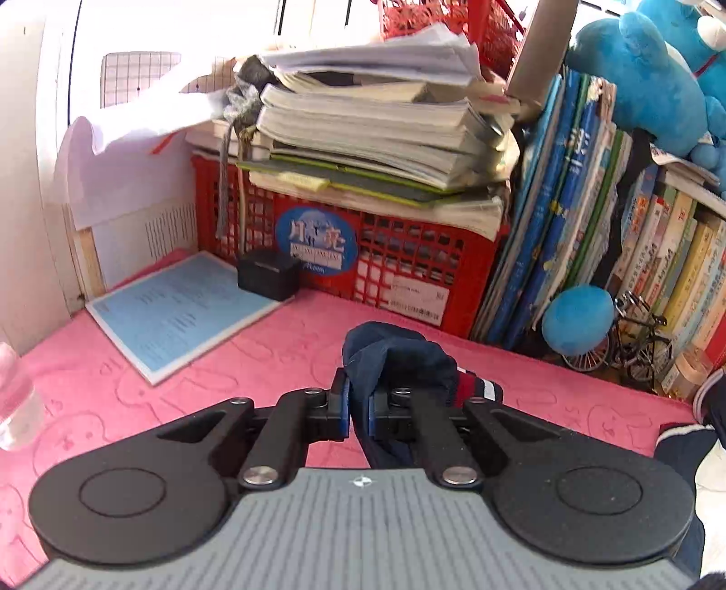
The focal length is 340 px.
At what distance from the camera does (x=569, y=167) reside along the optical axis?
246mm

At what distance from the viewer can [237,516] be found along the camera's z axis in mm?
46

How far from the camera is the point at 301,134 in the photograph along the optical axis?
0.904 ft

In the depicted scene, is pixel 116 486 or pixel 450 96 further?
pixel 450 96

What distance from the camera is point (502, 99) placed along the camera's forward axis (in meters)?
0.242

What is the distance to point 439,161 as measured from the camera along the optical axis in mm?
227

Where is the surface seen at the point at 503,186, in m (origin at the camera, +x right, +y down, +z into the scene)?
(0.124, -0.094, 0.269)

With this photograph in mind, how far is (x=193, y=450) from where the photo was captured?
6.3 centimetres

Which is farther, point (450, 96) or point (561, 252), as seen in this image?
point (561, 252)

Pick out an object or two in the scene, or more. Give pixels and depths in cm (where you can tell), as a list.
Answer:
- blue booklet (182, 313): 30.5 cm
- small black box (268, 275): 34.5 cm
- red crate (377, 254): 34.1 cm
- blue plush ball (576, 320): 26.5 cm
- glass (14, 400)

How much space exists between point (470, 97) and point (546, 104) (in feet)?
0.223

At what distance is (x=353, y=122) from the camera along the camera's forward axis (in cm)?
25.2

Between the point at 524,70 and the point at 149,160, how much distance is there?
1.304 ft

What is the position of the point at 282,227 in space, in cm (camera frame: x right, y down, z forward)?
(-9.0, -7.4, 36.9)

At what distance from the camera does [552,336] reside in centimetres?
28.1

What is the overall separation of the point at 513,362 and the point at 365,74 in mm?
302

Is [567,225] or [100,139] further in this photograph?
[567,225]

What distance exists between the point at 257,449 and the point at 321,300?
0.971 ft
